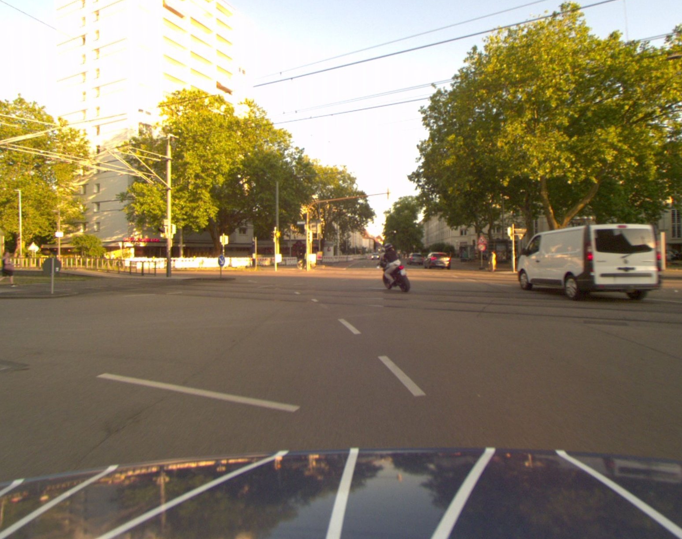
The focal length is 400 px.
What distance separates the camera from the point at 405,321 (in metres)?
8.70

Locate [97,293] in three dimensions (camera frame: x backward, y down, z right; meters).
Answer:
(-15.89, 0.88, -9.32)

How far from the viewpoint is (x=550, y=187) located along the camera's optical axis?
35.6 metres

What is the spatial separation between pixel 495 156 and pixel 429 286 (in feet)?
44.0

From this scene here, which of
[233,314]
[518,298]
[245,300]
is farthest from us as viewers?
[245,300]

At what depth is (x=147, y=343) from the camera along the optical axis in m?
7.51

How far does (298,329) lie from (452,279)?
1369 centimetres

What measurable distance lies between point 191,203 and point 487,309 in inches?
1599

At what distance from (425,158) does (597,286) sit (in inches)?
908

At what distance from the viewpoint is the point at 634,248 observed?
10476 millimetres

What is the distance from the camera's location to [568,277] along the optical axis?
10.5 meters

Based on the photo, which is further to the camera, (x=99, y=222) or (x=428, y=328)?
(x=99, y=222)

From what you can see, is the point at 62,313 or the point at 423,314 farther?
the point at 62,313

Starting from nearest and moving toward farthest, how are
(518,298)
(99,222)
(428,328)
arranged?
(428,328) < (518,298) < (99,222)

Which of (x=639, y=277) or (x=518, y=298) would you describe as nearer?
(x=639, y=277)

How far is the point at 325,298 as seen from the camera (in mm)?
12902

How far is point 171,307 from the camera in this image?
38.7 feet

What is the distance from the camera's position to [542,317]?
8628 millimetres

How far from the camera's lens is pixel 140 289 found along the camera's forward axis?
17542mm

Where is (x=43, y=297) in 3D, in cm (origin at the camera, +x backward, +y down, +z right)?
(-1420, 92, -1014)

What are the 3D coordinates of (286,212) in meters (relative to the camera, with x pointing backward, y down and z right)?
(-45.98, -6.60, -6.13)

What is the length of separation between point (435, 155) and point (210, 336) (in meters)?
25.3

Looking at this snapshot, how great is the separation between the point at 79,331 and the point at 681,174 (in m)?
34.6
